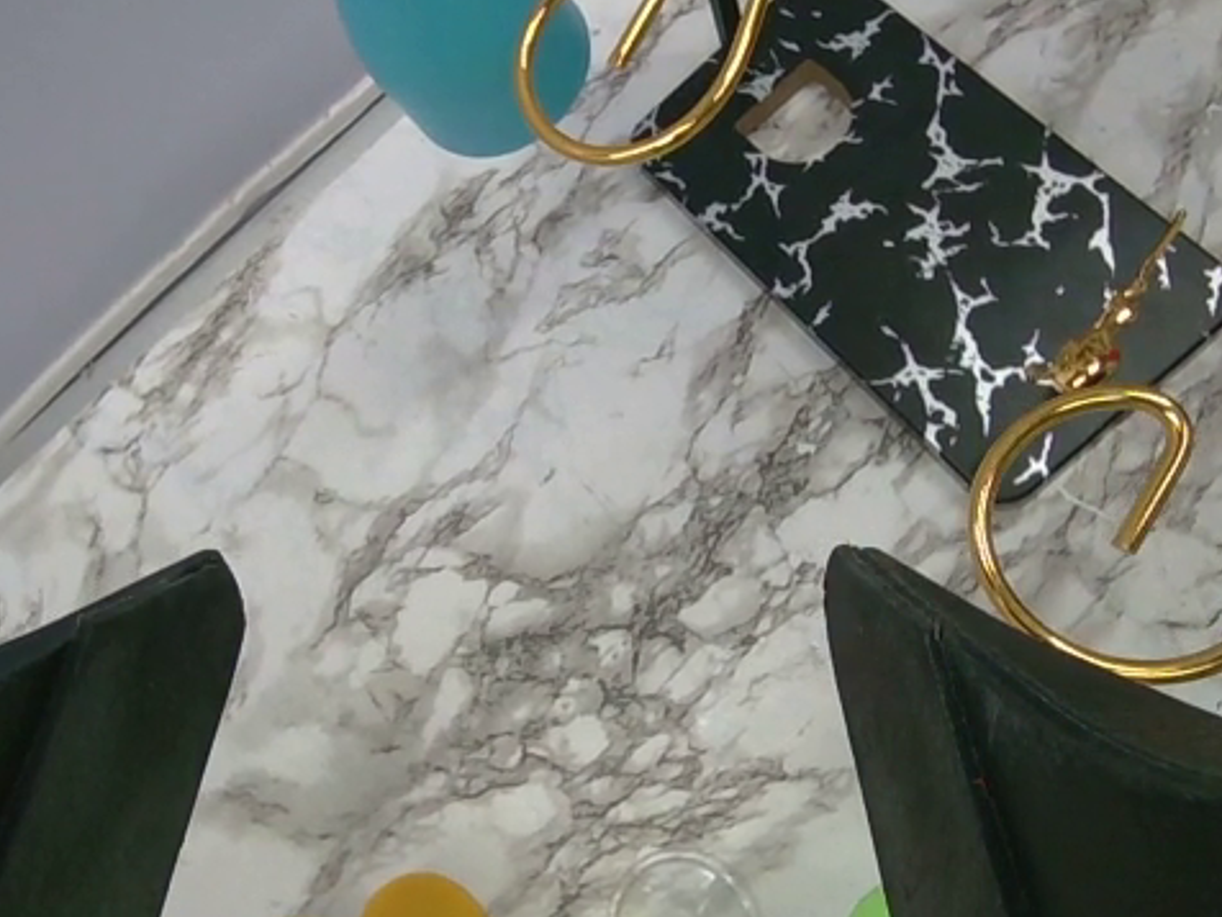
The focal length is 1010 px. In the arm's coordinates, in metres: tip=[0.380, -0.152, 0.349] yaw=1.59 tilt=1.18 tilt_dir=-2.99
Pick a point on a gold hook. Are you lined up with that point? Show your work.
Gold hook: at (640, 150)
Where the gripper would land, going straight down: (778, 681)
Error right in the image ~ 0.006 m, ignoring height (the point only appears left of the landing spot because of the viewpoint)
Error up in the image ~ 0.101 m
Image right, in the arm's axes = (cos(yaw), sin(yaw)) = (cos(1.59), sin(1.59)) = (-0.019, 1.000)
Image up, in the arm's axes = (-sin(yaw), cos(yaw)) = (-1.000, -0.019)
Move = error right * image right + error up * image up = 0.006 * (-0.019, 1.000) + 0.101 * (-1.000, -0.019) = (-0.101, 0.004) m
Target = tip + move = (0.380, -0.152) + (-0.101, 0.004) = (0.279, -0.148) m
Distance to move = sqrt((-0.101)**2 + 0.004**2) = 0.101 m
Lined up (within 0.02 m)? 0.101 >= 0.02, so no
